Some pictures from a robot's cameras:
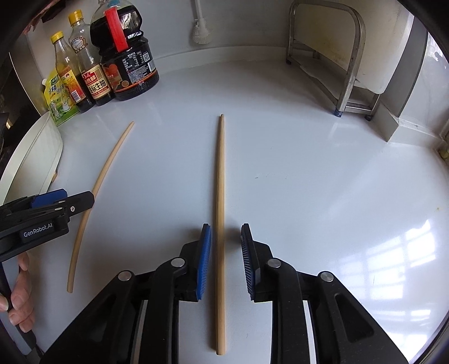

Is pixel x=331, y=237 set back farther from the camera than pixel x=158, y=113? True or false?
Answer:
False
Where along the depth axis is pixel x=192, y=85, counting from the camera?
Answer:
~25.4 cm
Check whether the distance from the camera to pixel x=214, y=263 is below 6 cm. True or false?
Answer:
False
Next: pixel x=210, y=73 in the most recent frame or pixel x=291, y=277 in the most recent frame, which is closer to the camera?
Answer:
Pixel x=291, y=277 in the most recent frame
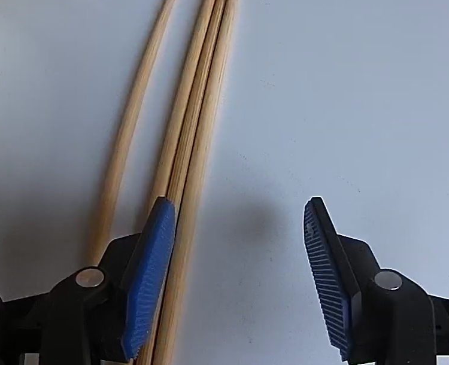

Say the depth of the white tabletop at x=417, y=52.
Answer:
~14.9 cm
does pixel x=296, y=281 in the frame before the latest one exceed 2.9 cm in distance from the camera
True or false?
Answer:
True
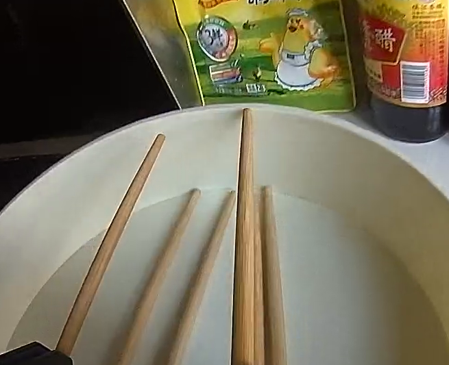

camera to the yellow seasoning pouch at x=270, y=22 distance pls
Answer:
~29.2 cm
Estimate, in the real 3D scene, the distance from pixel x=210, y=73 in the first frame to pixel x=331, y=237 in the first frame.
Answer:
~32.7 cm
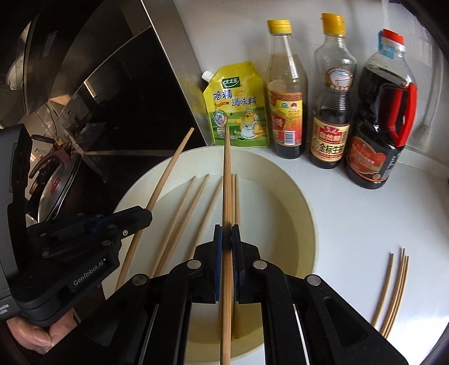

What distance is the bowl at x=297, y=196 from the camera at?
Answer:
~18.7 cm
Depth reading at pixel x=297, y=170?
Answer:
~29.2 cm
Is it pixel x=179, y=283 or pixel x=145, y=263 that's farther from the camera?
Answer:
Pixel x=145, y=263
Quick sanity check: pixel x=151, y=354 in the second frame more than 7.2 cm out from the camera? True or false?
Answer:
True
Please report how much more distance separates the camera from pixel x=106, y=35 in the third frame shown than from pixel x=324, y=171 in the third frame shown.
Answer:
~7.4 cm
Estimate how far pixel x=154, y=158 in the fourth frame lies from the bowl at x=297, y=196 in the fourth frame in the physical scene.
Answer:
~38.2 cm
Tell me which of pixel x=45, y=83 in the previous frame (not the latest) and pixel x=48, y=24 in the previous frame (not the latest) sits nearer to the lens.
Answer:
Pixel x=48, y=24 in the previous frame (not the latest)
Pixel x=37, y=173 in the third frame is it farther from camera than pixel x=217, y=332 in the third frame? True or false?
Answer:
True
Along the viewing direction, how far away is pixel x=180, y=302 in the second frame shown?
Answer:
~14.2 cm
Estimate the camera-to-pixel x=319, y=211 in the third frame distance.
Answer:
~22.3 cm
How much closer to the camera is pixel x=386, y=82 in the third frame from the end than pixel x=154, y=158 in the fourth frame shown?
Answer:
28.7 cm
